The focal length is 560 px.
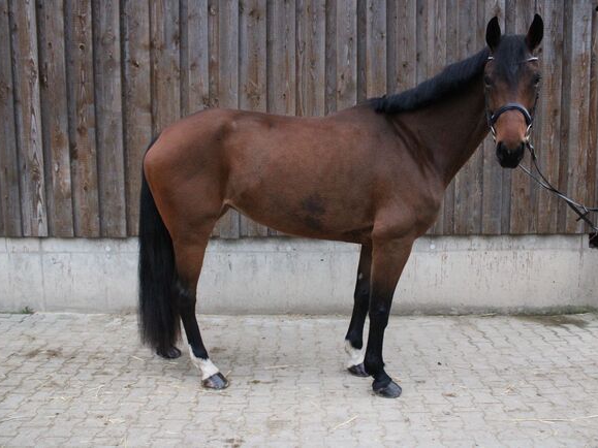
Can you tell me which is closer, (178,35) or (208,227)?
(208,227)

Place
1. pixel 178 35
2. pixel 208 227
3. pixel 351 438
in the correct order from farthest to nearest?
1. pixel 178 35
2. pixel 208 227
3. pixel 351 438

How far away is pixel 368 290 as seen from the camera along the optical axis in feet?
13.0

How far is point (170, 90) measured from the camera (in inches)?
197

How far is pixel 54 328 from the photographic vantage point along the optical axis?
4.84 meters

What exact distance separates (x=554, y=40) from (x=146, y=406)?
4.54 meters

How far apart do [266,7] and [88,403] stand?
352cm

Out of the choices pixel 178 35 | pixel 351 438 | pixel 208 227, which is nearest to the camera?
pixel 351 438

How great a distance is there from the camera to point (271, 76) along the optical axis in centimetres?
503

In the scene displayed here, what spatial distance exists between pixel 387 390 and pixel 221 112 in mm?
2151

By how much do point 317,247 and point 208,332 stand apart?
124 cm

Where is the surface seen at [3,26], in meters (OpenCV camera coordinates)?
(-2.60, -1.74, 4.96)

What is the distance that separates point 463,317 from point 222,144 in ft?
9.47

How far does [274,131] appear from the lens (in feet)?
12.3

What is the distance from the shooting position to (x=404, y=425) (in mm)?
3130

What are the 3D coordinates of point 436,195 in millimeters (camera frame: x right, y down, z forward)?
(886, -183, 3592)

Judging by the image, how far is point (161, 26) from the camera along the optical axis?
195 inches

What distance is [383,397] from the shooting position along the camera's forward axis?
3523 mm

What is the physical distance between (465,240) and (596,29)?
2222 mm

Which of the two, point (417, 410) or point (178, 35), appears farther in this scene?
point (178, 35)

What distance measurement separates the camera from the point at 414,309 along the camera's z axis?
17.2 feet

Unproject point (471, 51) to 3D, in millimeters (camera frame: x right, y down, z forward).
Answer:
(1556, -1561, 5019)

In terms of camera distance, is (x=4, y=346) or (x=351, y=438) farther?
(x=4, y=346)
